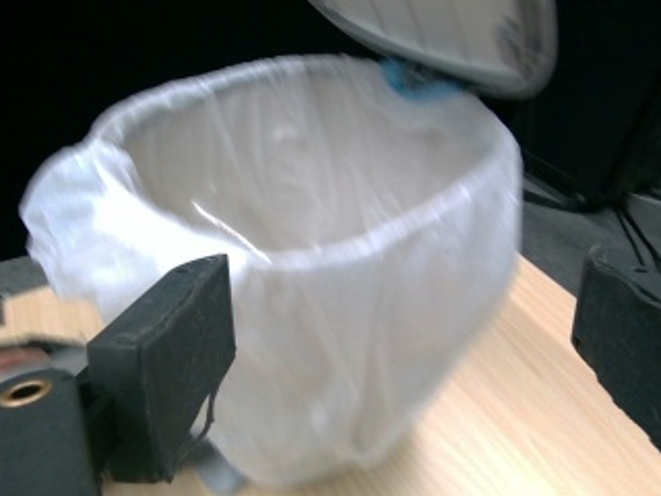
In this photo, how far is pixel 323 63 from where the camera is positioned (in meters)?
0.320

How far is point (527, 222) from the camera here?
5.303 ft

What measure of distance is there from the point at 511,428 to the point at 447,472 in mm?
70

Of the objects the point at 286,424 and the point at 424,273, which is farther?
the point at 286,424

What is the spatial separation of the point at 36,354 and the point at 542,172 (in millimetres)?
1823

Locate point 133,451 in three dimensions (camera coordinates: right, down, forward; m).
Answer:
(-0.029, 0.030, 0.067)

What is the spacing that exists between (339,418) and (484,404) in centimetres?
20.9

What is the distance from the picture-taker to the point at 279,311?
0.590 ft

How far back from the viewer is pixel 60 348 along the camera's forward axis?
273mm

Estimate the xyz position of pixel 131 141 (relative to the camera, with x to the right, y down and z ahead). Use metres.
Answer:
(-0.109, -0.058, 0.254)

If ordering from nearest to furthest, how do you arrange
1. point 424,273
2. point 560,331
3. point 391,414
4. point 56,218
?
point 424,273 → point 56,218 → point 391,414 → point 560,331

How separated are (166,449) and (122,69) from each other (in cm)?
118.7

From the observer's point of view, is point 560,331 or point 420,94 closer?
point 420,94

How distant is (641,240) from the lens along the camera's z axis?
60.75 inches

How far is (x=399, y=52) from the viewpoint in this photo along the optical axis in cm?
29.4

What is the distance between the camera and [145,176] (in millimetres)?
275

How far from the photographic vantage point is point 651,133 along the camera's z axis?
4.729 ft

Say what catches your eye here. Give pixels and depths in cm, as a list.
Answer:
- bag-lined bin (339, 311): 18.5 cm
